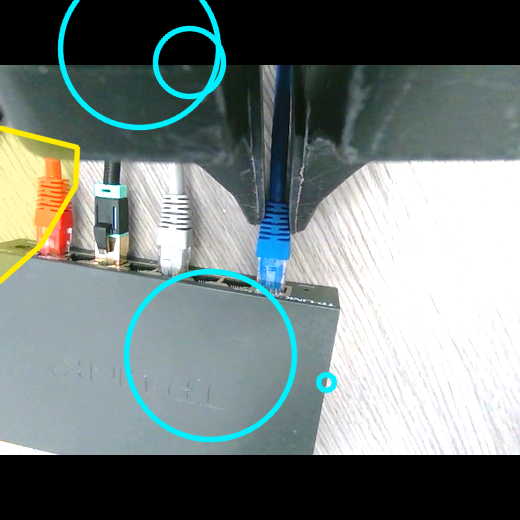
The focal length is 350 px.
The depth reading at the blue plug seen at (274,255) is 0.135 m.
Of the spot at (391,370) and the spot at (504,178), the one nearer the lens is the spot at (504,178).
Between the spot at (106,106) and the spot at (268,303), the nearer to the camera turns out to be the spot at (106,106).
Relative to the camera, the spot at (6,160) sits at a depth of 0.169 m.
